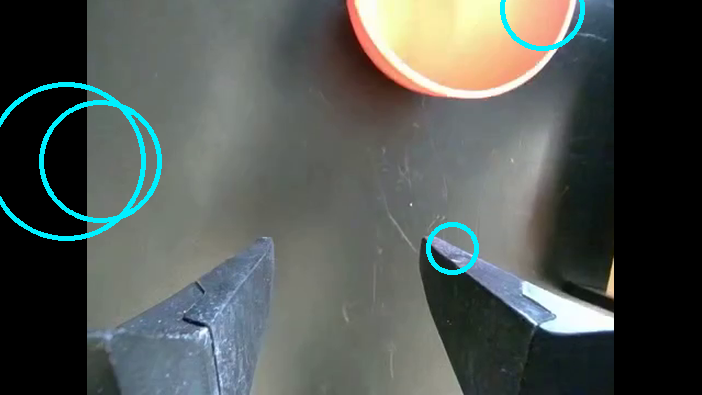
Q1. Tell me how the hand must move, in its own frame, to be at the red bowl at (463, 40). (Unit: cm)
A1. 10 centimeters to the right; 7 centimeters up; 20 centimeters forward

